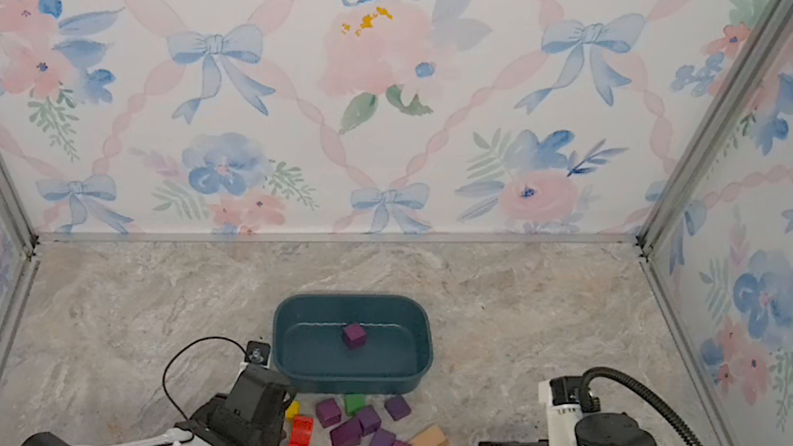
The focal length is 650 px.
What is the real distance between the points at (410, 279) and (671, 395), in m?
0.455
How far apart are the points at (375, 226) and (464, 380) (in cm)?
36.6
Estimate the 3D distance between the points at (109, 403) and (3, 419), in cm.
16.0
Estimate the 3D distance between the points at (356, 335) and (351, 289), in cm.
12.1
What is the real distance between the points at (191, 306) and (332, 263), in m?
0.269
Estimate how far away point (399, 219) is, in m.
1.242
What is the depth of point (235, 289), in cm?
115.6
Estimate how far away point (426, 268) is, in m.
1.195
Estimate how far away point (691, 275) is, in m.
1.149
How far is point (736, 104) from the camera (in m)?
1.004
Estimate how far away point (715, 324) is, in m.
1.084
